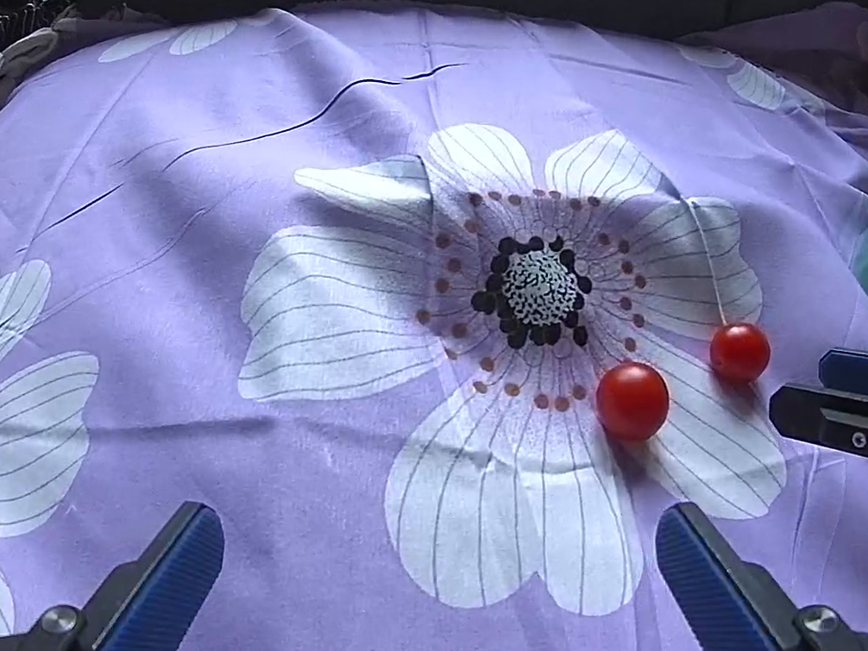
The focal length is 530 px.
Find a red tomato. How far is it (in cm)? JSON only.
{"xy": [633, 396], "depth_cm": 18.2}
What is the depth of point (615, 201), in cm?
22.8
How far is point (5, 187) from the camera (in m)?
0.244
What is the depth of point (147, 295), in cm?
20.1
